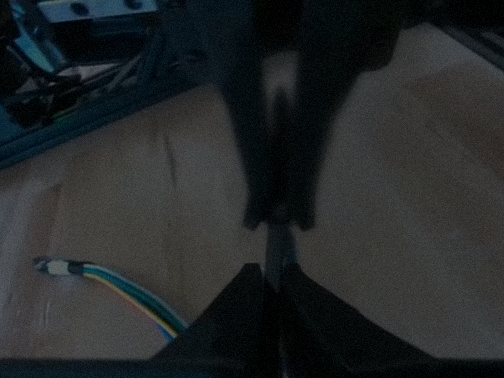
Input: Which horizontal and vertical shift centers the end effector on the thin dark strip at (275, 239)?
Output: Right by 0.0 inches, up by 0.6 inches
